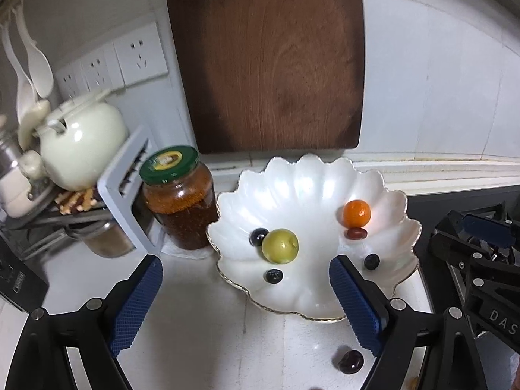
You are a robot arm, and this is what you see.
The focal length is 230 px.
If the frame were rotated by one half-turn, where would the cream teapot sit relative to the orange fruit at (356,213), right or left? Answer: right
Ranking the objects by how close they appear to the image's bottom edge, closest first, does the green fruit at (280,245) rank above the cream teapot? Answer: yes
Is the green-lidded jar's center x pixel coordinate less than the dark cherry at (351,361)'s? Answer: yes
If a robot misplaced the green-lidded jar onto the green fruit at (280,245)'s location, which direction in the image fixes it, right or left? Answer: left
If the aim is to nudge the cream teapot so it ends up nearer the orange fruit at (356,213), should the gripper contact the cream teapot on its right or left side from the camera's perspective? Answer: left
